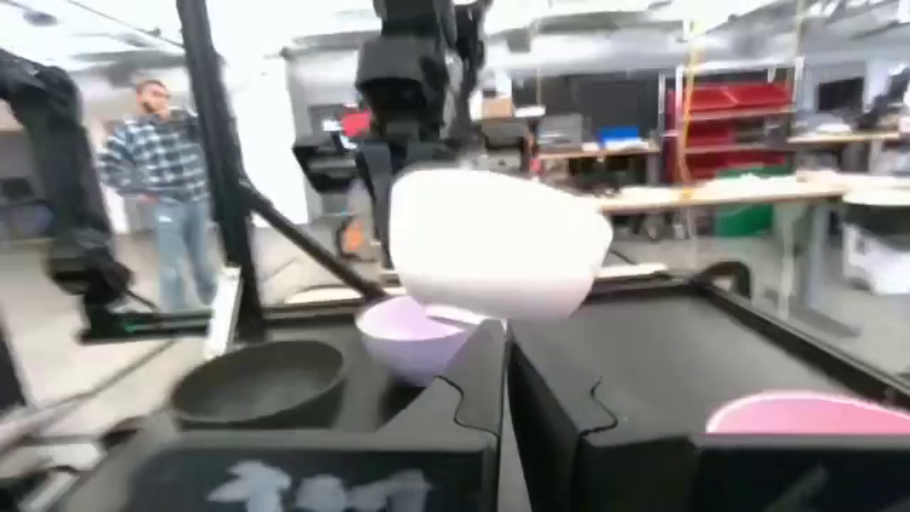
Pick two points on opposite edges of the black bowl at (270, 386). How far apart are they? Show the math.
Physical span ≈ 14.4 cm
Opposite edges: (178, 385), (343, 385)
Apparent span = 343 - 178 = 165 px
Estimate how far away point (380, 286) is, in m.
0.752
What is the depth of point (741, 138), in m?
3.676
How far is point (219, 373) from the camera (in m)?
0.435
